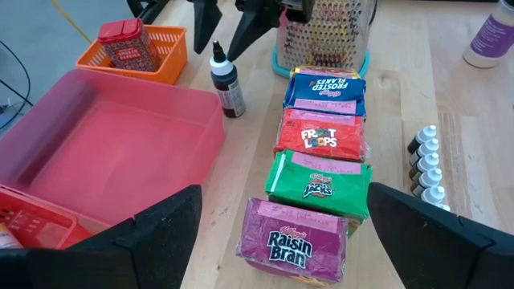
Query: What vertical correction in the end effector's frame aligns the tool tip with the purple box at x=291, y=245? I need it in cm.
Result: 6.4 cm down
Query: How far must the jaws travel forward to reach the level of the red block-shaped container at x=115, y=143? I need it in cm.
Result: approximately 26.5 cm
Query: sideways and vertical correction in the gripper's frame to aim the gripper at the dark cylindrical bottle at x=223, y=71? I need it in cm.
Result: 5.4 cm to the left and 3.4 cm up
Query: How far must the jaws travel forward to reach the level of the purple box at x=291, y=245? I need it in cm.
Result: approximately 4.2 cm
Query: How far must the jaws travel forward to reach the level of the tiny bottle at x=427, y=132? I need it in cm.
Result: approximately 18.8 cm
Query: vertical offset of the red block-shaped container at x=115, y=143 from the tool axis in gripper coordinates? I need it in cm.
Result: 7.0 cm down
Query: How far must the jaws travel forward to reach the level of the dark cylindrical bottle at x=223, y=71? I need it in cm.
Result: approximately 23.2 cm
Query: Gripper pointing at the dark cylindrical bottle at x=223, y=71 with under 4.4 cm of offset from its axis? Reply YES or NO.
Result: NO
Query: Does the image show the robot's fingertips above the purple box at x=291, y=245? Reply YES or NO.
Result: YES
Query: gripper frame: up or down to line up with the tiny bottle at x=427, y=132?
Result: down
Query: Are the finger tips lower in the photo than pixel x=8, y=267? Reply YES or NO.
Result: NO
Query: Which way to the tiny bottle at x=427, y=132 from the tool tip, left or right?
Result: right
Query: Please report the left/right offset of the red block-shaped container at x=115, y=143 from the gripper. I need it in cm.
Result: 22.4 cm to the left
